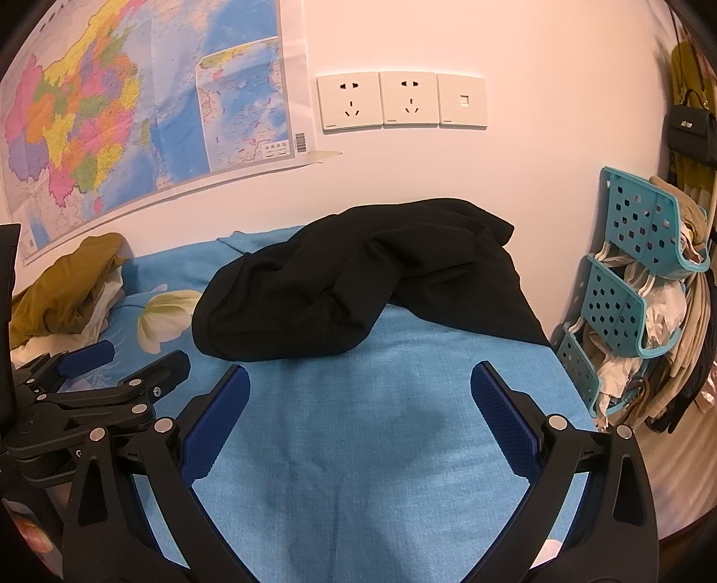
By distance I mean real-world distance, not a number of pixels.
Question: If I drew a straight line from the spot at pixel 372,517 to the spot at pixel 279,497, how long would it be?
Answer: 2.4 inches.

Question: Camera-to-spot at pixel 372,517 range?
Answer: 5.0 inches.

Question: For this image, determine the depth of the spot at pixel 233,358.
Answer: 9.5 inches.

Question: How much extra depth does the spot at pixel 412,137 have over the spot at pixel 287,388?
Answer: 5.2 inches.

